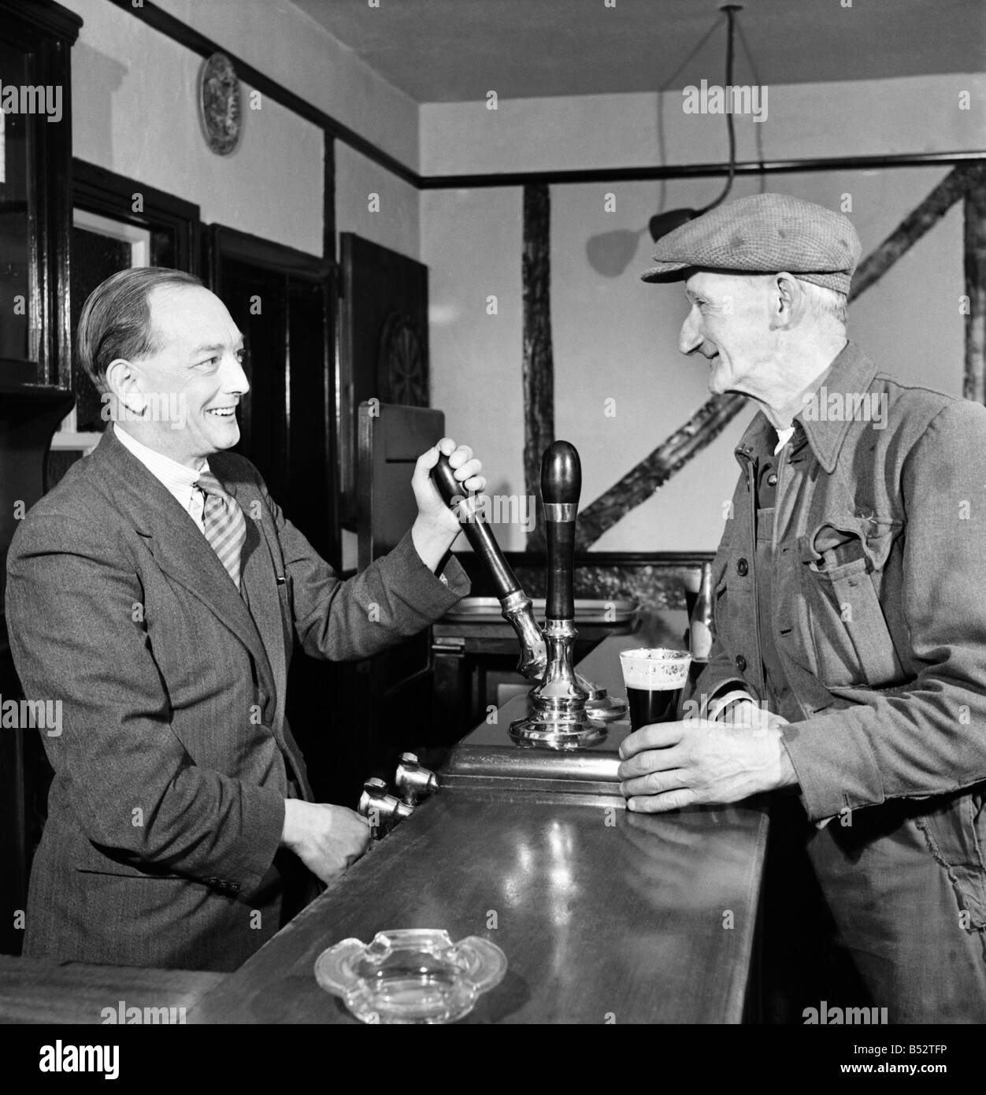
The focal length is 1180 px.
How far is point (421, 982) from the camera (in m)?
1.126
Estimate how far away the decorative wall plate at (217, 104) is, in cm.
433.6
